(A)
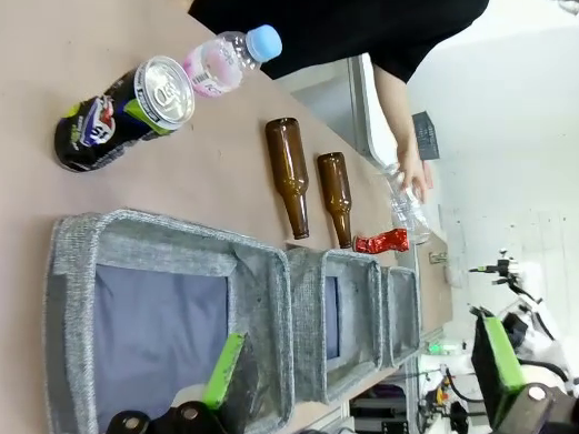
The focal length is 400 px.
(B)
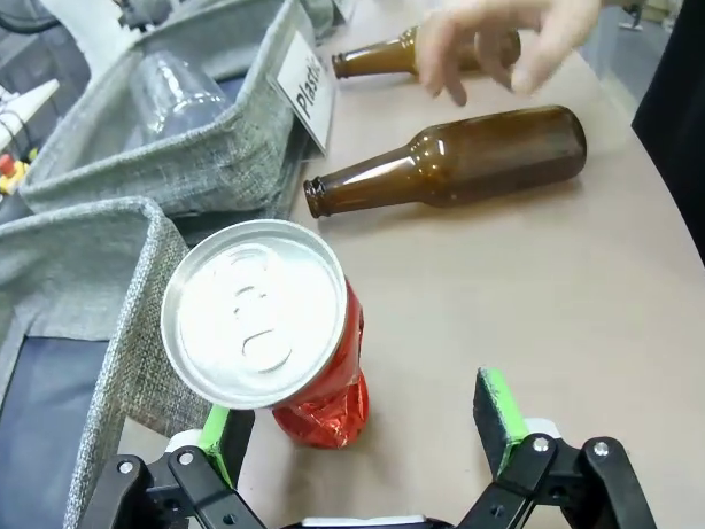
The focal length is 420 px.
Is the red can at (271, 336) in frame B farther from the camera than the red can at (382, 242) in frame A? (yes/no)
No.

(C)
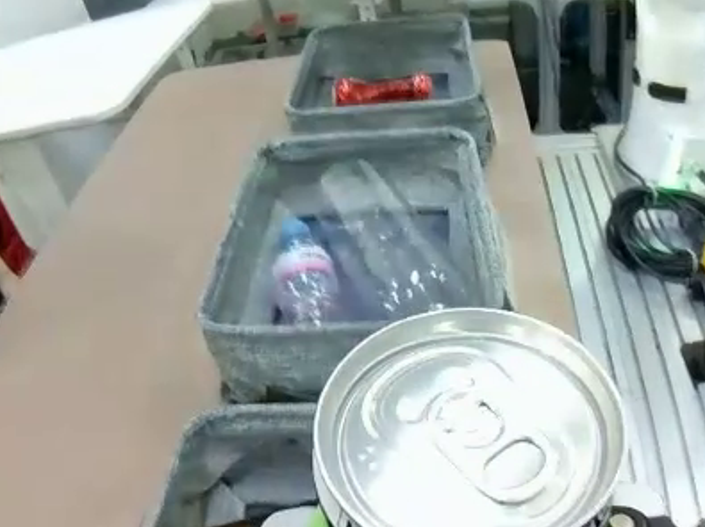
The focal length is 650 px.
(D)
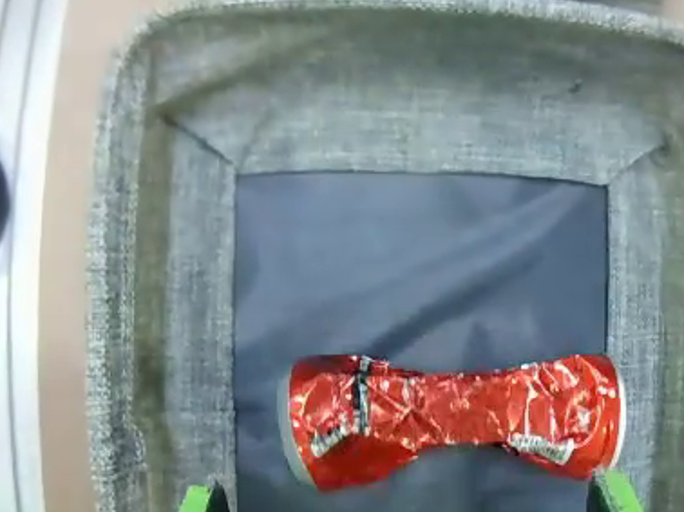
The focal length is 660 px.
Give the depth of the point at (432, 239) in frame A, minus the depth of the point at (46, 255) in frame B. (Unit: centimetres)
204.0 cm.

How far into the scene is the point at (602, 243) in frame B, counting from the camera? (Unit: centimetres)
24.5 cm.

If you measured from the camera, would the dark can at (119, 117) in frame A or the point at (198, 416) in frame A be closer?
The point at (198, 416) in frame A.

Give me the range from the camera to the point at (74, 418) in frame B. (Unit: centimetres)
21.2 cm.

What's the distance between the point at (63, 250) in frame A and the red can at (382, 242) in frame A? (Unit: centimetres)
73.4 cm.

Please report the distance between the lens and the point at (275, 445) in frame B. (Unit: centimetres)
20.1 cm.

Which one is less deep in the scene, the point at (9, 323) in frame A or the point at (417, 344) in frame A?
The point at (9, 323) in frame A.

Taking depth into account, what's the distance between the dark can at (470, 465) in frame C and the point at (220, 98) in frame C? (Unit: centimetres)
94.7 cm.

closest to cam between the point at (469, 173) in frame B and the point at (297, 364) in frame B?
The point at (297, 364) in frame B.

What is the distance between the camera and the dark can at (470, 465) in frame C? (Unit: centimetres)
9.9 cm.

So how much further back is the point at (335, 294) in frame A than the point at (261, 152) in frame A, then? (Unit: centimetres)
13.3 cm.

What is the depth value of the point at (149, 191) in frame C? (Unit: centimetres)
79.4 cm.

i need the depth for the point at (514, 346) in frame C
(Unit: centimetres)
11.6 cm.

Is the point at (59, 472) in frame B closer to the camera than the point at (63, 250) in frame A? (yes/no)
Yes.

